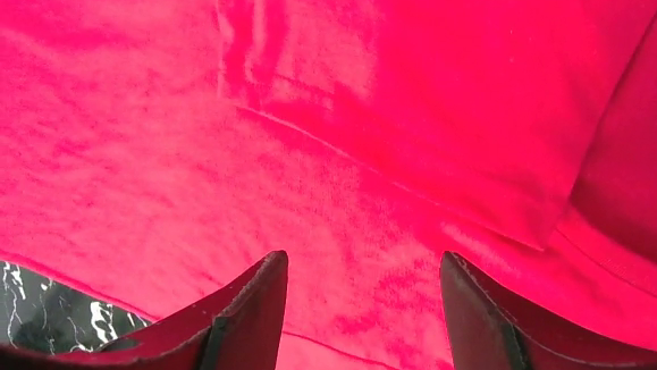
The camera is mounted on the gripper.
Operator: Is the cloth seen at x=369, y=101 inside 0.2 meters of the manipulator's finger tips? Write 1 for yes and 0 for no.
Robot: 1
